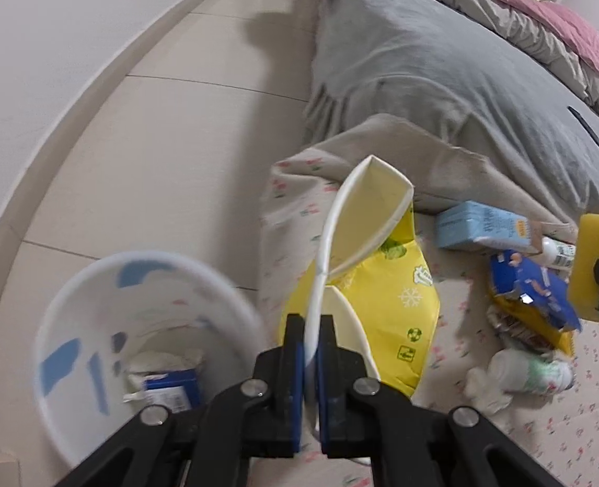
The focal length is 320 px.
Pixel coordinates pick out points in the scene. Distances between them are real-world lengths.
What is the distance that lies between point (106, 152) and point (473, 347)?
76.4 centimetres

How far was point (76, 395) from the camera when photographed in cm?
20.1

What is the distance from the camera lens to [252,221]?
624 mm

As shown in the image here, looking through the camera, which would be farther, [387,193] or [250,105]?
[250,105]

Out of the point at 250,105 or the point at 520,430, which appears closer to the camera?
the point at 520,430

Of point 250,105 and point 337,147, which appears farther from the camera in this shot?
point 250,105

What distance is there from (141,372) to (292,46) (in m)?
1.156

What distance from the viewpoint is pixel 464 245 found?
261mm

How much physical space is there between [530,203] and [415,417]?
0.310m

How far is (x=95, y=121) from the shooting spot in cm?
65.7

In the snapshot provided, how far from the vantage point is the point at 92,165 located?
1.948 ft

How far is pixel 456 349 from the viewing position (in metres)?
0.237

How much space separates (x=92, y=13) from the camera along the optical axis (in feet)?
1.571

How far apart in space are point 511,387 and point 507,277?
0.314 ft

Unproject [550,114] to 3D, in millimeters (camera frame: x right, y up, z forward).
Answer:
(383, 200, 352)

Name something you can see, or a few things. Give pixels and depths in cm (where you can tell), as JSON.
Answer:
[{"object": "crushed white paper cup", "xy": [365, 219], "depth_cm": 14.1}, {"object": "light blue carton", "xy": [480, 225], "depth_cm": 24.6}, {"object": "yellow wrapper", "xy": [391, 303]}, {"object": "white bin", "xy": [140, 350], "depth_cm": 33.7}]

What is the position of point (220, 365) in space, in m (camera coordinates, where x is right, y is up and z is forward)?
(-0.093, -0.143, 0.352)

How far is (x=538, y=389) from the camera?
8.11 inches
